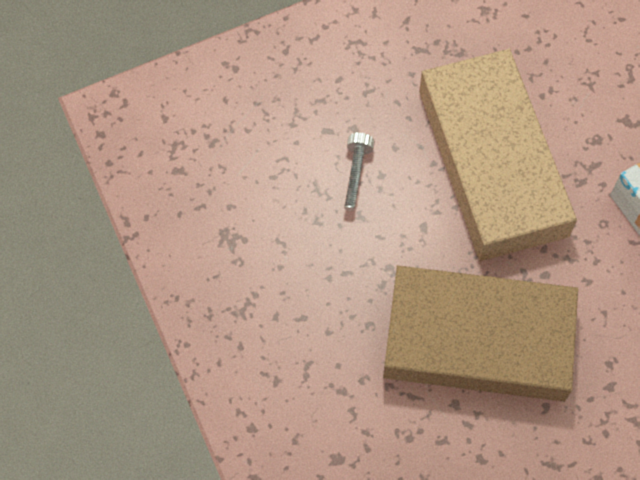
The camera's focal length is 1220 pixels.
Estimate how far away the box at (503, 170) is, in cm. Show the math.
Physical size ≈ 10.6 cm
Edges: (464, 60), (530, 247)
Apparent size = √((530 − 464)² + (247 − 60)²) = 198 px
Distance from the camera = focal length × physical size ÷ apparent size = 1220 × 10.6 ÷ 198 = 65.3 cm
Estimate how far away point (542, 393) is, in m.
0.59
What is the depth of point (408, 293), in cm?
59.5
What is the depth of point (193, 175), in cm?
64.5
